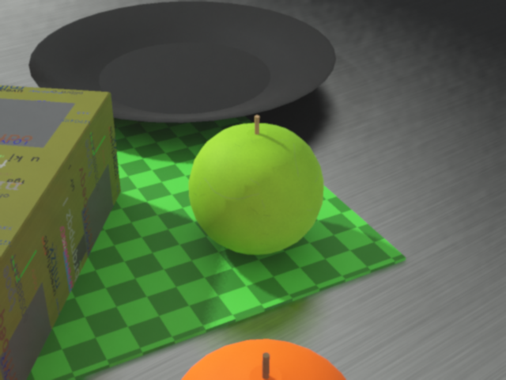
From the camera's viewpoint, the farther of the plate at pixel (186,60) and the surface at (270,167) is the plate at pixel (186,60).
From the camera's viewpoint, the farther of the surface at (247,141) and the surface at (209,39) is the surface at (209,39).
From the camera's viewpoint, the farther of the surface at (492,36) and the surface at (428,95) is the surface at (492,36).
